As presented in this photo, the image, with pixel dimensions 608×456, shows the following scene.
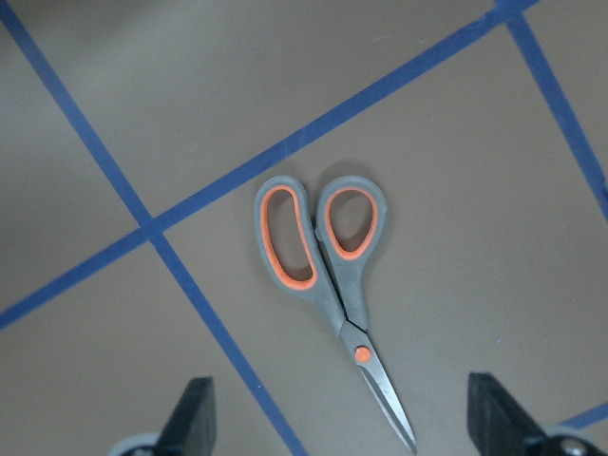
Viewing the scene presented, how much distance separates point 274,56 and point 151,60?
66 mm

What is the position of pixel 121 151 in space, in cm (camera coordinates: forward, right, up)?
(24.7, -10.3, 4.4)

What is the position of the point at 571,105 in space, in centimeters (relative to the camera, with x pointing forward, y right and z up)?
(22.6, 13.7, 6.4)

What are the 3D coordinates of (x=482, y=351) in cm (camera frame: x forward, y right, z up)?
(25.5, 10.2, -7.1)

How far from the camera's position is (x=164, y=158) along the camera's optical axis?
246mm

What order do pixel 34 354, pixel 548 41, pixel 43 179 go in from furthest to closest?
pixel 34 354
pixel 43 179
pixel 548 41

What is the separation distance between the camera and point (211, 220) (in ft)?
0.821

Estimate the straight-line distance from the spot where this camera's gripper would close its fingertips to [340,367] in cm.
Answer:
10.5

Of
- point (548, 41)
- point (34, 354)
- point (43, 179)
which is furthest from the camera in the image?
point (34, 354)

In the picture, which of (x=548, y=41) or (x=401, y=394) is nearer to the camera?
(x=548, y=41)

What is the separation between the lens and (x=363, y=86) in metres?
0.231

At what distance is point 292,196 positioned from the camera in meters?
0.243

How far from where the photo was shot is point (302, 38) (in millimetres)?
230

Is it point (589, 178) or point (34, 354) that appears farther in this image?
point (34, 354)

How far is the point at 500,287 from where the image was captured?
24.7 centimetres

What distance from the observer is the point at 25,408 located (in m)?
0.283

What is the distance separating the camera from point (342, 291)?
0.244m

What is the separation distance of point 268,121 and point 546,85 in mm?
145

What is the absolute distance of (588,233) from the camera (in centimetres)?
23.8

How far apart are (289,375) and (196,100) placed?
0.551ft

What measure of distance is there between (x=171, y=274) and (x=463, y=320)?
0.171 metres

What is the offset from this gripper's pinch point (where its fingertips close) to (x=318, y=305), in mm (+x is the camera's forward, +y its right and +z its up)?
(88, -5, 15)

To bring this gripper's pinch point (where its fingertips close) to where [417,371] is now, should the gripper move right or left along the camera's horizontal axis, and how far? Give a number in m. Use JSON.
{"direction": "right", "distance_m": 0.054}

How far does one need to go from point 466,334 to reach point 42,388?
265 mm

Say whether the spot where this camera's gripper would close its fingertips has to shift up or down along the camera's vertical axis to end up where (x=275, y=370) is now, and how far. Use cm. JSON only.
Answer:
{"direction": "down", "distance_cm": 2.7}

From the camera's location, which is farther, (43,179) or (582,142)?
(43,179)

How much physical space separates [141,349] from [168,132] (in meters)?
0.131
